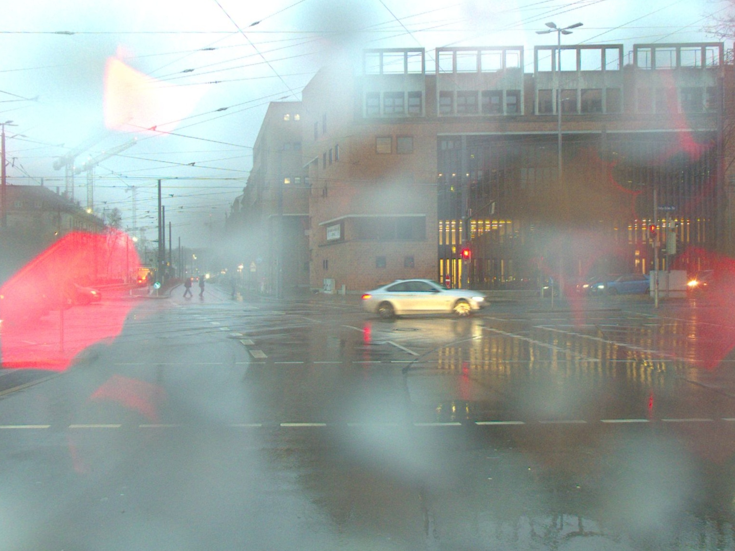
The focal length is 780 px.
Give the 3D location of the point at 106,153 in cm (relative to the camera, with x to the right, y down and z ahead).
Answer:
(-371, -165, 1097)

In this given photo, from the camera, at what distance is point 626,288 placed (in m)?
47.5

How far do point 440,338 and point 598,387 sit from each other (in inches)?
665

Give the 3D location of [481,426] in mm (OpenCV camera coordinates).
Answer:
(1171, 1474, 7976)

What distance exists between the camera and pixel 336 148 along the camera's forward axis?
71406 mm

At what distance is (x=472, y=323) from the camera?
27.7 meters

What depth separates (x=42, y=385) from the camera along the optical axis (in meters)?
10.9

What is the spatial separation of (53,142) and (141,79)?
1500 mm

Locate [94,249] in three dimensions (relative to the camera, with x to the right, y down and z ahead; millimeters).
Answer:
(-3886, -357, 11025)

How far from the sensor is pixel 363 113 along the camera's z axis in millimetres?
67861

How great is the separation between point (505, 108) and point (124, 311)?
1381 inches

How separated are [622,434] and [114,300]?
52.2m

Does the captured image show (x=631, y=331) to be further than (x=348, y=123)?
No

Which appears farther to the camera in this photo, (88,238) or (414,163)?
(414,163)

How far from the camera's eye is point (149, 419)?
26.3 feet

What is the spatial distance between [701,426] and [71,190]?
8.58 meters

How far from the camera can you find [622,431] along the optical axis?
7819 mm

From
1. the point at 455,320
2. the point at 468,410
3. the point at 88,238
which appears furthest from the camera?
the point at 455,320

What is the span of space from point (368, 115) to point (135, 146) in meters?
56.9

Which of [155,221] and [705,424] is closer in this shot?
[705,424]

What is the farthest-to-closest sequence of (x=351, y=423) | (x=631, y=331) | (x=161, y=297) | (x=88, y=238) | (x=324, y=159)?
(x=324, y=159)
(x=161, y=297)
(x=631, y=331)
(x=88, y=238)
(x=351, y=423)

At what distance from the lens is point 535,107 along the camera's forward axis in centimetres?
6661

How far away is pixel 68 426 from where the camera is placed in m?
7.64
